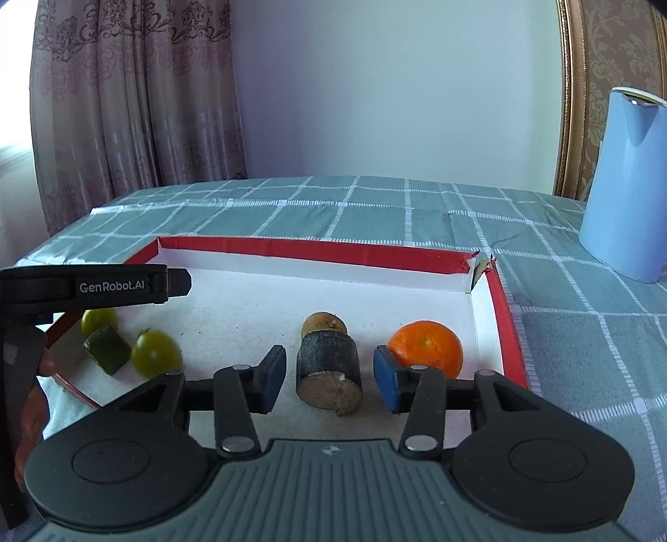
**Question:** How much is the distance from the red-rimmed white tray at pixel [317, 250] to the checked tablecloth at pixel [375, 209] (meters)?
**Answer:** distance from the red-rimmed white tray at pixel [317, 250] to the checked tablecloth at pixel [375, 209] is roughly 0.186m

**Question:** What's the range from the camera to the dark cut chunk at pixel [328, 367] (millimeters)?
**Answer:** Along the camera's viewing axis, the dark cut chunk at pixel [328, 367] is 148mm out.

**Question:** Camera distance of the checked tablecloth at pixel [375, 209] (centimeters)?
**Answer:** In this image, the depth of the checked tablecloth at pixel [375, 209] is roughly 41.7cm.

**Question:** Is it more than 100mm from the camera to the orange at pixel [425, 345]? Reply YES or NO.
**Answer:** YES

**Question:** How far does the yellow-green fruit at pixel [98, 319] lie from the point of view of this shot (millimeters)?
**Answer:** The z-distance from the camera to the yellow-green fruit at pixel [98, 319] is 189mm.

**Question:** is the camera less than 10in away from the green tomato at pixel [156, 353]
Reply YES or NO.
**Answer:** YES

